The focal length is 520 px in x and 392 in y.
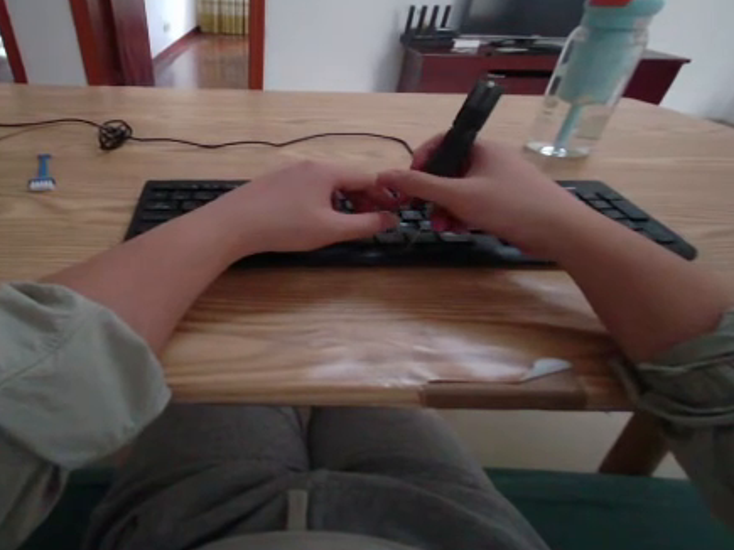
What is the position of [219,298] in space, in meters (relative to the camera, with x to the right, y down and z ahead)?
(-0.098, 0.020, 0.333)

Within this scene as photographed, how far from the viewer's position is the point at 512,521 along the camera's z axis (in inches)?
19.35

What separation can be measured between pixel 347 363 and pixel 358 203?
15.0 cm

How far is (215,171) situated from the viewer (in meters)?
0.501

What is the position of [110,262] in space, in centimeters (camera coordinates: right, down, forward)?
(-13.4, -0.9, 25.3)

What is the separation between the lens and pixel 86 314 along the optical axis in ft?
0.675

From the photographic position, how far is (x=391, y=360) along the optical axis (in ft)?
0.995

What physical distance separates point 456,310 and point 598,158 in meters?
0.412

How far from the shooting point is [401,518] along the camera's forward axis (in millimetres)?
436

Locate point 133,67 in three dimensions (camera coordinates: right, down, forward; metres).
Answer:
(-1.285, -1.514, 2.555)

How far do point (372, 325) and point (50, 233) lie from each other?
0.267 meters

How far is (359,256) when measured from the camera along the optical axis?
15.37 inches

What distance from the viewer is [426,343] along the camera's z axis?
0.320 m

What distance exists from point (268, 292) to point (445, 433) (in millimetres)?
341

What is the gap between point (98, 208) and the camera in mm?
412

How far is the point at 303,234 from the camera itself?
310mm
